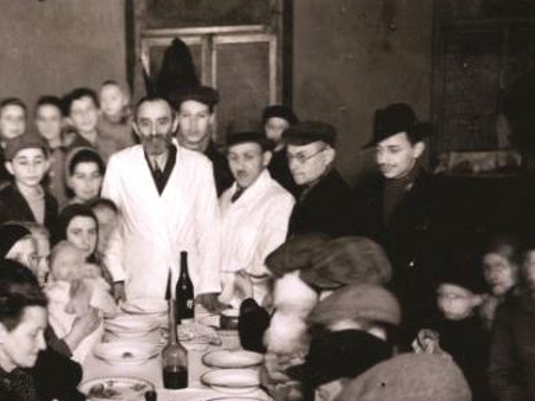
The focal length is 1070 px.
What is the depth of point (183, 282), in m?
5.594
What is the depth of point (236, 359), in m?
4.457
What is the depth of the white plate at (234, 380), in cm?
417.6
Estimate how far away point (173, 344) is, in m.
4.207
